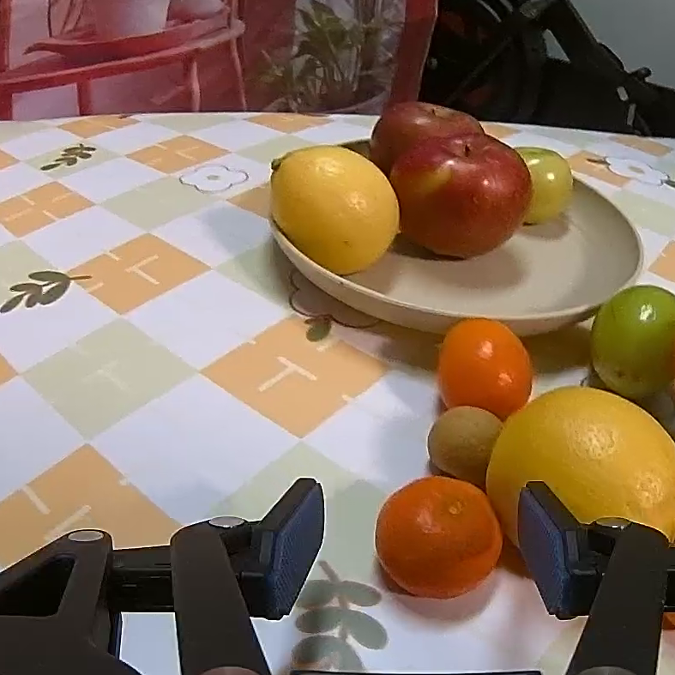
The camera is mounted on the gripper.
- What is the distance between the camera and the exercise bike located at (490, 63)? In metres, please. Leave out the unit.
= 1.317
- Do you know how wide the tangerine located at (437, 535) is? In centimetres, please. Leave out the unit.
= 3.5
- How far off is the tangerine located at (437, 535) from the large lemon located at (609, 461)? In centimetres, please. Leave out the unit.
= 5.0
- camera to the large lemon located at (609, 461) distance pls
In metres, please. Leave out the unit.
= 0.165
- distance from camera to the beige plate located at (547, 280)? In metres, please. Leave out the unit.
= 0.324
